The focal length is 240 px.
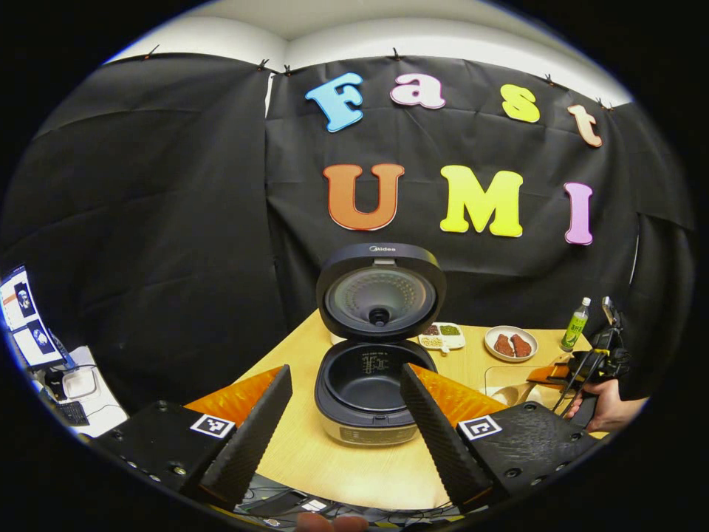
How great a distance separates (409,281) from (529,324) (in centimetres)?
80.1

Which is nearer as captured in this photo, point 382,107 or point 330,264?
point 330,264

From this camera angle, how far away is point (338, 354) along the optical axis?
1.443 ft

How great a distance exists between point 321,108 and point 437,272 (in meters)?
0.935

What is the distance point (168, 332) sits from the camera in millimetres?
600

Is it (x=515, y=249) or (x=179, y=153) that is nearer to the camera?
(x=179, y=153)

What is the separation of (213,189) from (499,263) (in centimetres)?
110.2

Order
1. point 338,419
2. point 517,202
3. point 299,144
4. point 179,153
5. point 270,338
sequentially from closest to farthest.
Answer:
point 338,419, point 179,153, point 517,202, point 299,144, point 270,338

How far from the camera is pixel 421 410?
9.9 cm

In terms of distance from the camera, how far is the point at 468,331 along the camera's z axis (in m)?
0.702

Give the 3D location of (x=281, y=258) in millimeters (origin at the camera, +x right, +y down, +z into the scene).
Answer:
(-324, -40, 1017)

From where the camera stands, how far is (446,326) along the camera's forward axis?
729mm

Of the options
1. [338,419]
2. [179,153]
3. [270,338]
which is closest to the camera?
[338,419]

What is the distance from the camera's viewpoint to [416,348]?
0.452m

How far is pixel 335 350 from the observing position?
45.6 centimetres

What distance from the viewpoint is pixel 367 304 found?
433 millimetres

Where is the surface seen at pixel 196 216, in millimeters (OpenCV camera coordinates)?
(-545, -194, 664)

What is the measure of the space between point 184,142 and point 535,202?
129.6 centimetres

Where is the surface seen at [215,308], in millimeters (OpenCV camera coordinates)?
(-531, 182, 775)

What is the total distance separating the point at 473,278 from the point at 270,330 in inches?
36.36

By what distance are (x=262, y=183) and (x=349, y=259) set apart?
772 millimetres

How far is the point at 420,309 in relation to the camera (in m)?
0.422
